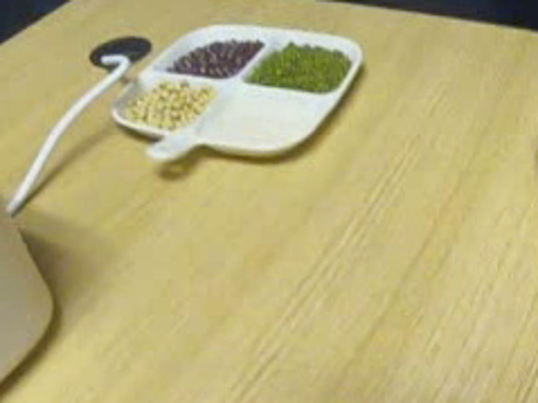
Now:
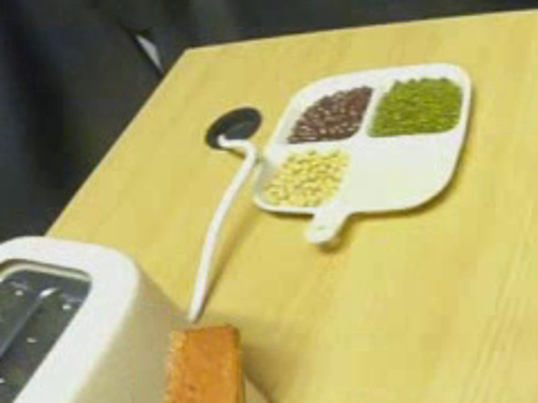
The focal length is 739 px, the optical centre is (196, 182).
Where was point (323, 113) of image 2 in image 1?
[209, 55]
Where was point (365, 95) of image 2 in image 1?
[256, 48]
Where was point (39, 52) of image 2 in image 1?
out of view
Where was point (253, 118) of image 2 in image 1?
[142, 46]
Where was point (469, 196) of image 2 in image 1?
[323, 159]
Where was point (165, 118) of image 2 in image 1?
[59, 31]
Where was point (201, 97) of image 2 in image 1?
[101, 20]
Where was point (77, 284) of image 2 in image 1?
out of view
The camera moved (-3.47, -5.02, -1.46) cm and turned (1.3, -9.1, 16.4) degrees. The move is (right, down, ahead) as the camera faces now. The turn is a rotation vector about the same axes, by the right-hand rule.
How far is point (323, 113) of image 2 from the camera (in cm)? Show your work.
In image 1: (209, 55)
Lens distortion: too large to triangulate
Depth by eye: about 59.1 cm
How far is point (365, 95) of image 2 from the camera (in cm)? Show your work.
In image 1: (256, 48)
Lens distortion: too large to triangulate
Depth by eye: about 57.9 cm
